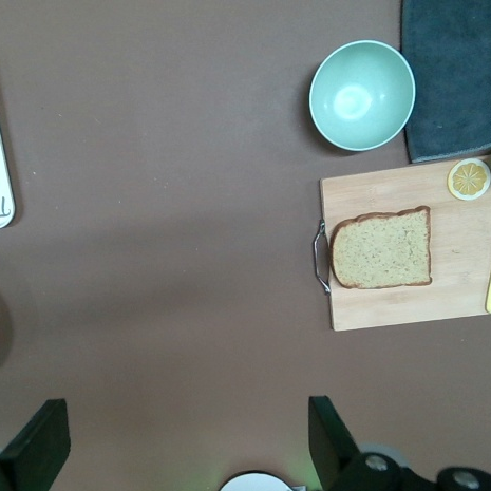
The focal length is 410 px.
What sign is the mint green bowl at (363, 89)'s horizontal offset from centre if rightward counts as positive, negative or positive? Positive
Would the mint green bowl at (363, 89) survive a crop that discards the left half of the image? Yes
